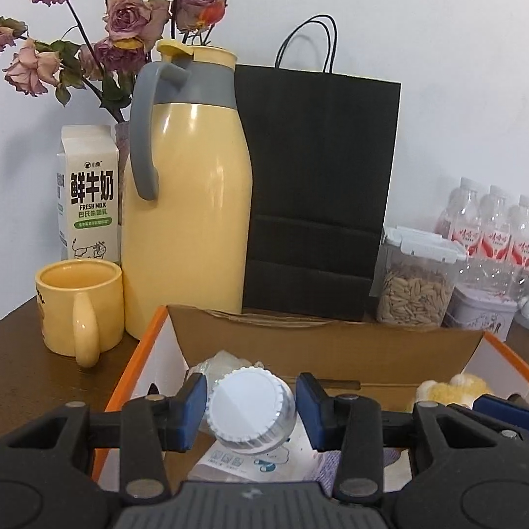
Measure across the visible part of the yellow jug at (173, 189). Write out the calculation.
Physical size ≈ 13.0 cm
Endpoints: (123, 187), (251, 193)
Apparent size = √((251 − 123)² + (193 − 187)²) = 128 px
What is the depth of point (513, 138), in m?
0.47
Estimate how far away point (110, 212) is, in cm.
44.1
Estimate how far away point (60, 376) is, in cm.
30.7
